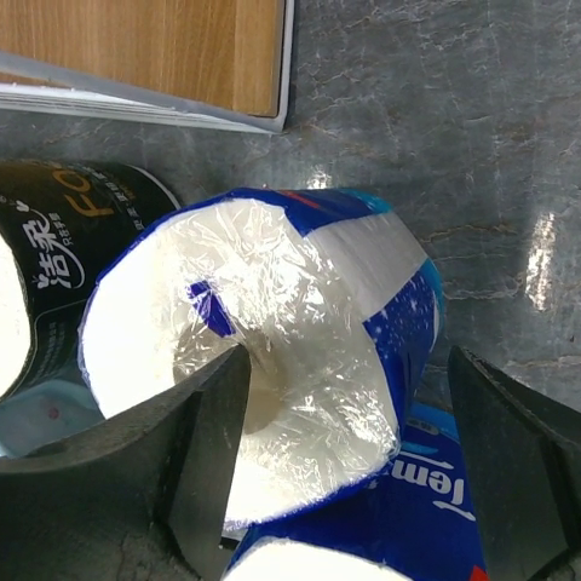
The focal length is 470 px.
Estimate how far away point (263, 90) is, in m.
0.218
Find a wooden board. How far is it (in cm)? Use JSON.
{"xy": [210, 51], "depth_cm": 22.0}
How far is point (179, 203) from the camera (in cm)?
25.7
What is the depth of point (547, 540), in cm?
7.6
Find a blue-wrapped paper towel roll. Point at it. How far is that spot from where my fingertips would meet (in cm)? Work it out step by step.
Where the fingertips would meet: pixel (348, 357), depth ≈ 14.9 cm
Blue-wrapped paper towel roll: pixel (315, 279), depth ≈ 12.8 cm
Ahead = object depth − fingertip depth = 12.8 − 14.9 = -2.1 cm
Right of the fingertips ≈ -0.9 cm
Down from the fingertips ≈ -2.4 cm
Distance = √(ahead² + right² + down²) = √((-2.1)² + (-0.9)² + (-2.4)²) = 3.3 cm
